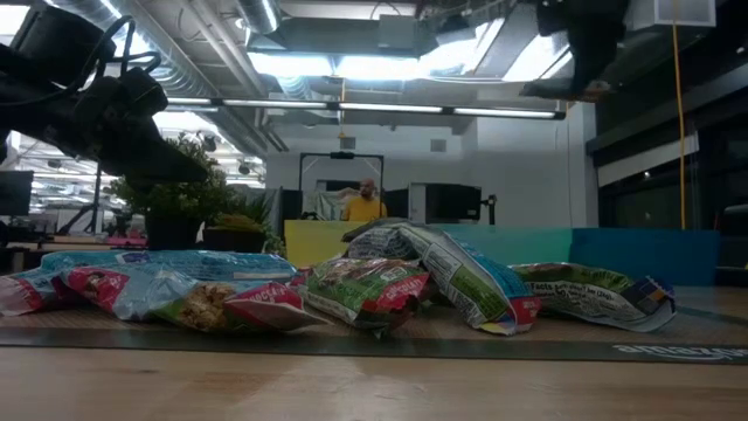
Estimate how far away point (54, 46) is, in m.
0.379
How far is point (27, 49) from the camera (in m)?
0.374
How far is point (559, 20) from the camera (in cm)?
53.1
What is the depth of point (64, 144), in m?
0.384
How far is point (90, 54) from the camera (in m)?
0.405
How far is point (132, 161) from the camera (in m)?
0.385
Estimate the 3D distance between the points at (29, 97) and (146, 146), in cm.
10.9
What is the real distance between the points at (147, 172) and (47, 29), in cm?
16.6
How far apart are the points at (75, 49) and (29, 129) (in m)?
0.092
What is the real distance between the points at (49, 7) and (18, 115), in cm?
11.3
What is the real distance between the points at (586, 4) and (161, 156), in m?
0.509
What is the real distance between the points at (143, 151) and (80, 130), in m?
0.080
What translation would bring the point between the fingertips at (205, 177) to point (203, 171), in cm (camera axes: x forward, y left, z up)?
-0.5, -0.1, 0.6
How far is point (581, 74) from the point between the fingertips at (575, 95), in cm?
3.0
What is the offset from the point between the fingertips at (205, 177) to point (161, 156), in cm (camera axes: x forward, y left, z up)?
-2.1, 3.6, 2.0
